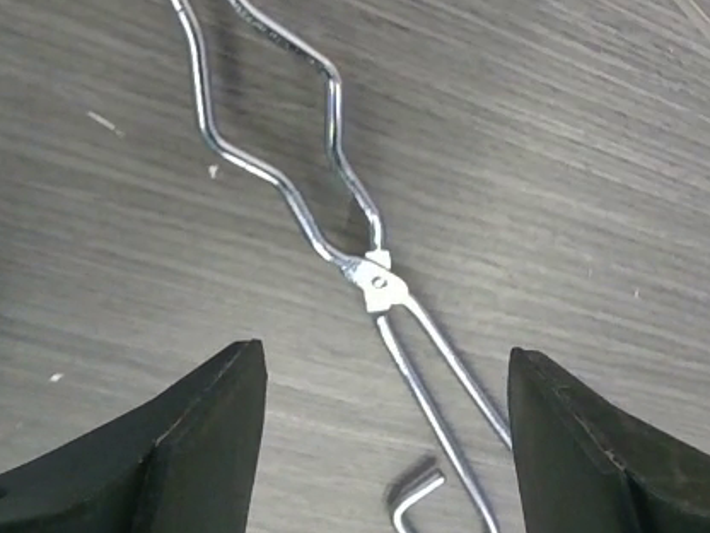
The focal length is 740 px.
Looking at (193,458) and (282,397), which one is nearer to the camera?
(193,458)

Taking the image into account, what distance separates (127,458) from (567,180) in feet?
0.492

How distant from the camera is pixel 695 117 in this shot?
20.0cm

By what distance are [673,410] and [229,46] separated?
0.179 m

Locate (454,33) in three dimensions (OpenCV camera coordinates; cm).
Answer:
(2.5, -5.8, 18.4)

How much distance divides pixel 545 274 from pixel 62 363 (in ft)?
0.451

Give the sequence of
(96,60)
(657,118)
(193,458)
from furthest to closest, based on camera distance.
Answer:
1. (657,118)
2. (96,60)
3. (193,458)

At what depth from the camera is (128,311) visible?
0.660 feet

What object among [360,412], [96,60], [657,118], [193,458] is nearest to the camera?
[193,458]

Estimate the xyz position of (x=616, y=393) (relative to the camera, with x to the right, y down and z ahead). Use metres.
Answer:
(0.084, 0.041, 0.232)

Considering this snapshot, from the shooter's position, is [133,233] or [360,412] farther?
[360,412]

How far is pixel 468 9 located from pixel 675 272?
0.333 feet

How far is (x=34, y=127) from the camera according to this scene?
181mm

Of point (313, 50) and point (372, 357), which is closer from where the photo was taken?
point (313, 50)

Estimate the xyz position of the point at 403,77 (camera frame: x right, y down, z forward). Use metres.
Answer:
(0.013, -0.048, 0.186)

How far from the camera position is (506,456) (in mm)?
236

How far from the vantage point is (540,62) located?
0.189 meters

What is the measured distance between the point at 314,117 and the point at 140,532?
128mm

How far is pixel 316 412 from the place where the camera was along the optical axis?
22.0 cm

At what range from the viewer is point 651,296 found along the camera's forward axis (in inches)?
8.67

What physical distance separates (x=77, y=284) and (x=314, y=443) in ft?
0.271

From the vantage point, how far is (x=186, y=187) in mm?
190

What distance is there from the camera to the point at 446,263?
207 mm
